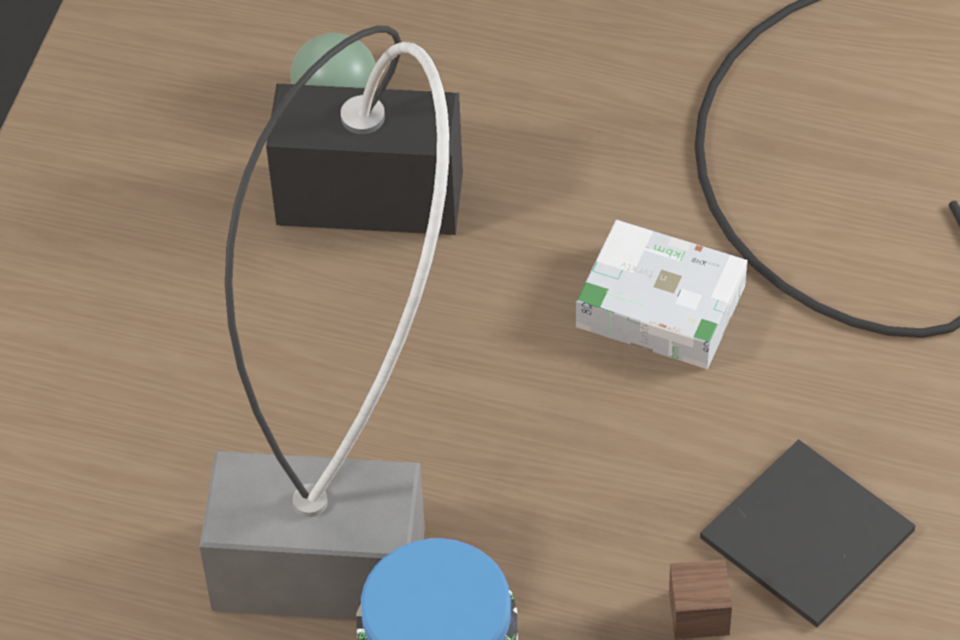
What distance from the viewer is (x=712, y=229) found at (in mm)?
1905

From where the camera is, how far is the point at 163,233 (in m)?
1.91

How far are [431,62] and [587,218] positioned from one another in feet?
1.00

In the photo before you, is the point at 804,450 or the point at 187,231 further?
the point at 187,231

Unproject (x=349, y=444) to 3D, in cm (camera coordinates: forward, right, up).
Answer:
(165.7, -7.2, -6.9)

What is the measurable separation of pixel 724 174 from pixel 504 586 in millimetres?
413

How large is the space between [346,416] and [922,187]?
15.84 inches

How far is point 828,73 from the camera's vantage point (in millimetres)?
1978

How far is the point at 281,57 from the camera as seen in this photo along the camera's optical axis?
78.64 inches

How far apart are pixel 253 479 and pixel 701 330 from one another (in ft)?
0.98

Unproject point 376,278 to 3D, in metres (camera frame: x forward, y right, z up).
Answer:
(1.888, -0.065, 0.026)

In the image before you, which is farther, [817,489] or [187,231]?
[187,231]

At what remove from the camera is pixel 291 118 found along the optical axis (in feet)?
6.09

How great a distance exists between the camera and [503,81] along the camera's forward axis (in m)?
1.98

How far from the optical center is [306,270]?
6.212 ft

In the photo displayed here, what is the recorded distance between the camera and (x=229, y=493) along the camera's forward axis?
5.604 feet

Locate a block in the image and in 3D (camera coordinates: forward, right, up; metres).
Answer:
(700, 599), at (1.710, 0.126, -0.159)

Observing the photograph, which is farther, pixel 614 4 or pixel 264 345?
pixel 614 4
